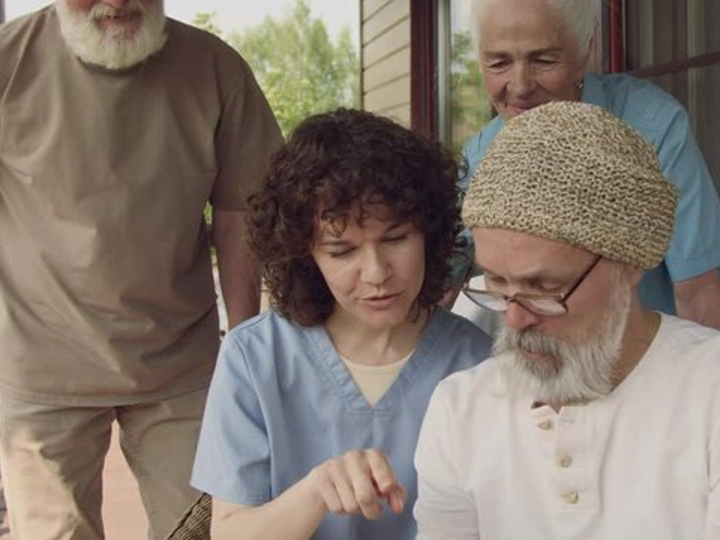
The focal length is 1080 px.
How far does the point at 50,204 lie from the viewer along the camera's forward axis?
2348 millimetres

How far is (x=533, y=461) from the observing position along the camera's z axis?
1.42 m

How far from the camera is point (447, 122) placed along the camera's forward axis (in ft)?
20.8

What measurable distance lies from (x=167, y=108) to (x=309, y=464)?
3.33ft

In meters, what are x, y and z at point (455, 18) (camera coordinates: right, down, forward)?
(0.53, -1.39, 5.95)

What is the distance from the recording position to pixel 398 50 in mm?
7050

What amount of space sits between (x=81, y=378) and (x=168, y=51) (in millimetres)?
756

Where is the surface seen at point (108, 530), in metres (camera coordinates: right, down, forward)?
(-0.89, 0.93, 3.89)

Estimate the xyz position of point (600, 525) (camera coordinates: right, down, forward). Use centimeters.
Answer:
(30, 32, 136)

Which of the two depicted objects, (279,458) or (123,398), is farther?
(123,398)

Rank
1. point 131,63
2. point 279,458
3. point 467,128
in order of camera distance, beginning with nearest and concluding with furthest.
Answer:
1. point 279,458
2. point 131,63
3. point 467,128

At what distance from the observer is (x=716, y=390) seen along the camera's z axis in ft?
4.31

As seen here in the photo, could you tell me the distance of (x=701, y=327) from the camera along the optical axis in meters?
1.45

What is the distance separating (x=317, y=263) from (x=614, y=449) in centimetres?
61

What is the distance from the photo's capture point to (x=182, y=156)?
2409 mm

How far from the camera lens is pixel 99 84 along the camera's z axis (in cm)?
236

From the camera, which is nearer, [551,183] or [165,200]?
[551,183]

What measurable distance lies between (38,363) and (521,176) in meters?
1.48

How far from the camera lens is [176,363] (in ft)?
8.08

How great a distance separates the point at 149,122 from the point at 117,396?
2.02 feet

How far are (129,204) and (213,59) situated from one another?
401 millimetres

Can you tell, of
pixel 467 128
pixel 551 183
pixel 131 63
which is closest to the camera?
pixel 551 183
